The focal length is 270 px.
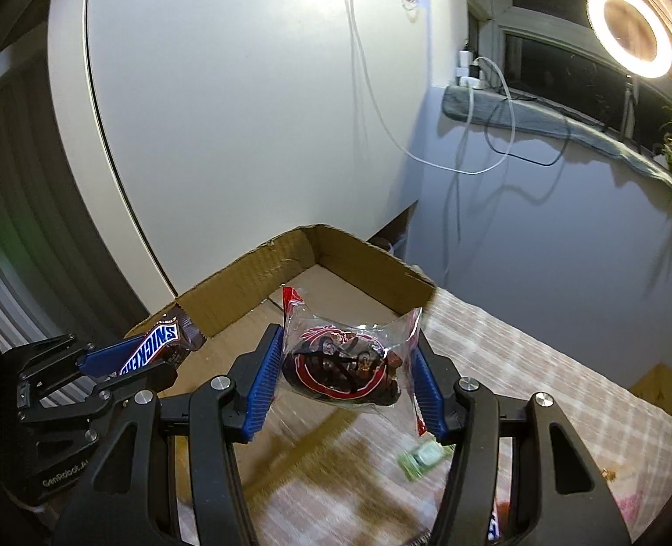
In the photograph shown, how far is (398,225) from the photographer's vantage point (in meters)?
0.769

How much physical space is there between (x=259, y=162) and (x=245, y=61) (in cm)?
12.8

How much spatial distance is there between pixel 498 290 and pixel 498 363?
54.7 centimetres

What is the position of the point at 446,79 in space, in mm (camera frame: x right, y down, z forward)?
(287, -504, 527)

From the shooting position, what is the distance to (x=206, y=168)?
25.1 centimetres

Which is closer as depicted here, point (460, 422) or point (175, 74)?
point (460, 422)

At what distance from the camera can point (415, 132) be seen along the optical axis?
54.4 cm

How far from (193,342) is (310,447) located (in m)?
0.125

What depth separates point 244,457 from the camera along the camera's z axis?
172 mm

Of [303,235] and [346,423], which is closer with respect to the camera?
[346,423]

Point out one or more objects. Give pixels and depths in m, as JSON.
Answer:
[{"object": "checked tablecloth", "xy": [537, 380], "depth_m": 0.197}]

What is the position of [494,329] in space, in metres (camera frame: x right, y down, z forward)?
(0.169, 0.062, 0.250)

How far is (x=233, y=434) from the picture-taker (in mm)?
64

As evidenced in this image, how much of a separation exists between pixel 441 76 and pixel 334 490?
78.8cm

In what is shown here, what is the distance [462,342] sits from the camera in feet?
0.798

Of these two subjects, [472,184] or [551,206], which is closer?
[551,206]

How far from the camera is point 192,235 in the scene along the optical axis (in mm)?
274

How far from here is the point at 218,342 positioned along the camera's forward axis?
0.845 feet
